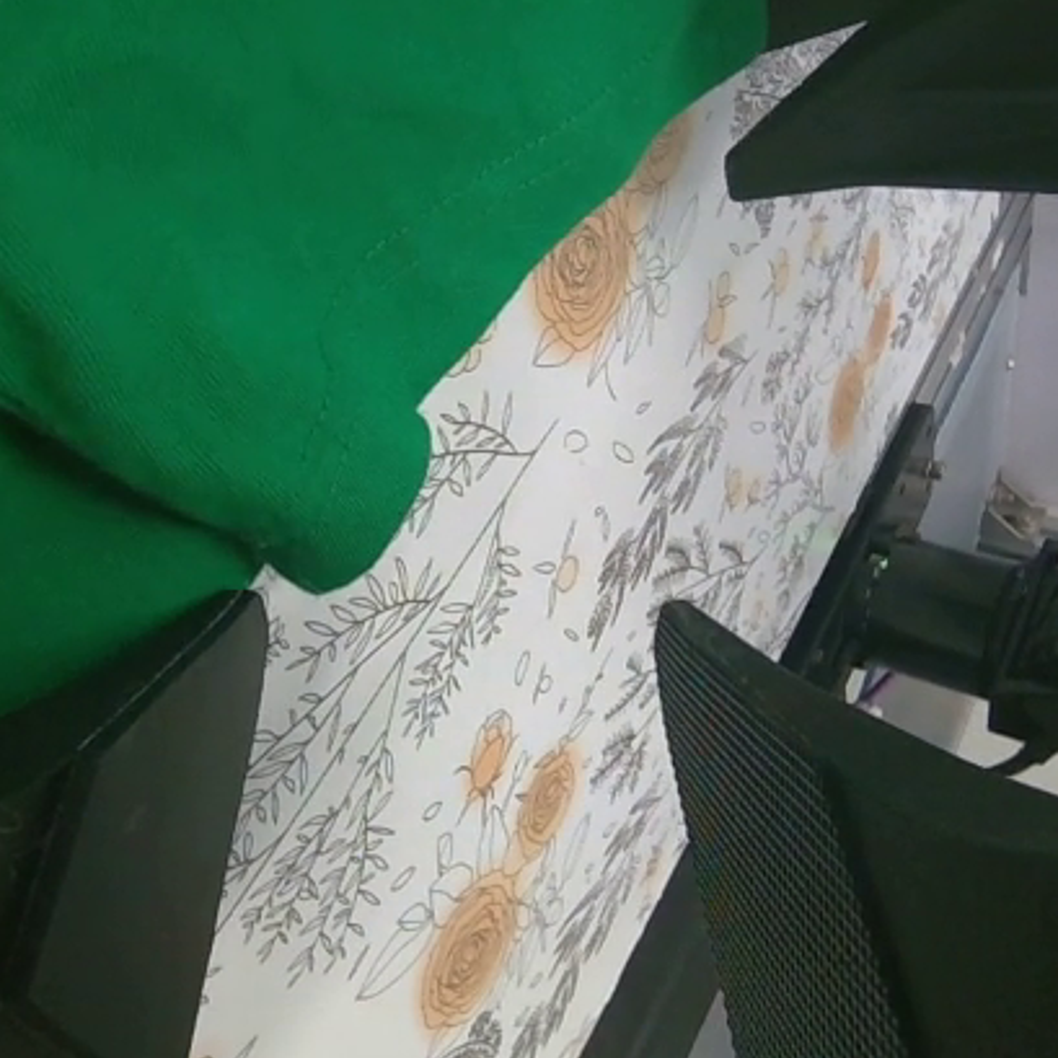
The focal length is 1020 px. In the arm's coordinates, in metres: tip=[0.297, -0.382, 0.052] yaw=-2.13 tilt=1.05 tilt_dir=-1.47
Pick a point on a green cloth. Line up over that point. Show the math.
Green cloth: at (94, 200)
Going straight down, the gripper lands at: (281, 564)
Offset right in the image ≈ -0.045 m
Offset up in the image ≈ 0.060 m
Image right, in the arm's axes = (cos(yaw), sin(yaw)) = (cos(-2.13), sin(-2.13)) = (-0.531, -0.848)
Image up, in the arm's axes = (-sin(yaw), cos(yaw)) = (0.848, -0.531)
Move = offset right × image right + offset up × image up = -0.045 × (-0.531, -0.848) + 0.060 × (0.848, -0.531) = (0.075, 0.006) m
Target = tip + move = (0.297, -0.382) + (0.075, 0.006) = (0.372, -0.376) m
Distance to move = √(0.075² + 0.006²) = 0.075 m
Lined up before the move (within 0.02 m)? 0.075 ≥ 0.02, so no
